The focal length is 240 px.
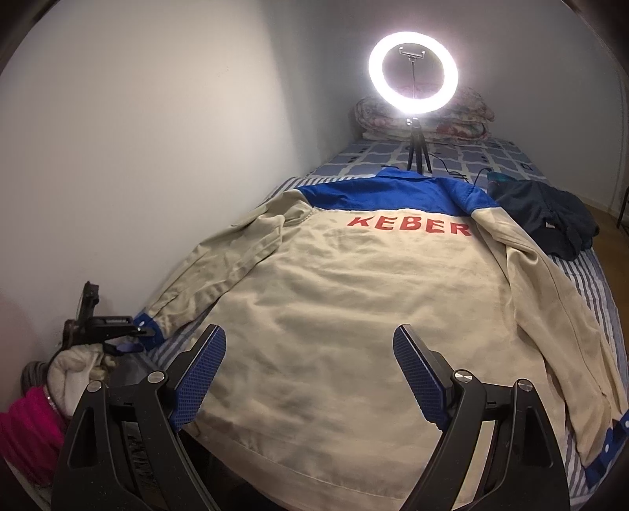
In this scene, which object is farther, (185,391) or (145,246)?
(145,246)

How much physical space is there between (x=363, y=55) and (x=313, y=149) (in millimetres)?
993

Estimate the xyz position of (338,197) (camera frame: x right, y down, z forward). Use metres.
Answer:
(0.089, -0.176, 0.647)

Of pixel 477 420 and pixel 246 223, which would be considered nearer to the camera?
pixel 477 420

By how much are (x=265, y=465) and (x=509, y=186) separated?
2.449 ft

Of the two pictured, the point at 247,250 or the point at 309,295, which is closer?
the point at 309,295

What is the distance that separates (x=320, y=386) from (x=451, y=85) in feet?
2.66

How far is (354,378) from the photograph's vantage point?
0.28 m

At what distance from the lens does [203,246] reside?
575mm

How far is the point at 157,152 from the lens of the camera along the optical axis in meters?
0.46

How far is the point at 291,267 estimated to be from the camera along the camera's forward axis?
0.47 meters

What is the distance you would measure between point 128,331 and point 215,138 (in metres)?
0.54

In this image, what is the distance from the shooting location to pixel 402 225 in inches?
19.98

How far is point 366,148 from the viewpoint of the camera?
3.802 feet

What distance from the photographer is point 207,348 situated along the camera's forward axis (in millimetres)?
95

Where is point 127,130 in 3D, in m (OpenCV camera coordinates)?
(-0.397, -0.293, 0.377)

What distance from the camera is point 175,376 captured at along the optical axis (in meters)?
0.07
